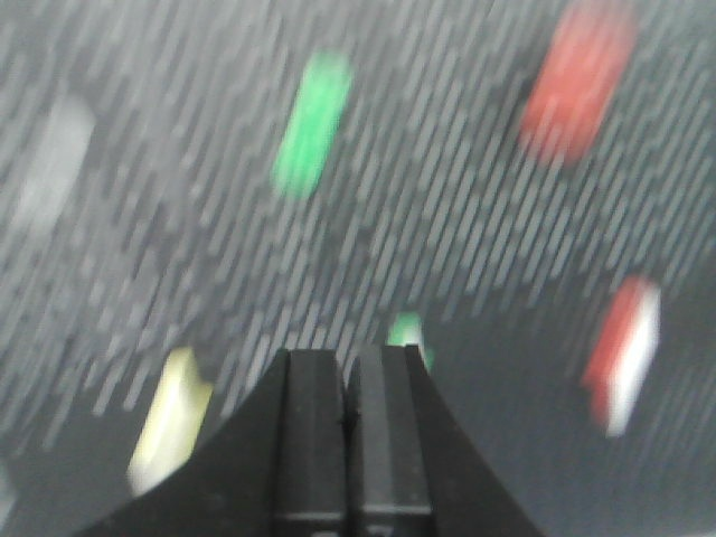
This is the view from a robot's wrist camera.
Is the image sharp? No, it's heavily blurred
What depth would a depth sensor at the camera report for the spot at (663, 185)? 305 mm
Distance between the spot at (663, 185) and the red block seen at (576, 84) please 87 mm
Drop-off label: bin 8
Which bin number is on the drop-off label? Bin 8
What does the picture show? A dark gripper with two fingers close together over a dark surface with light streaks, where blurry green, red, yellow and white objects are scattered.
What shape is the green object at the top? Roughly rectangular and elongated
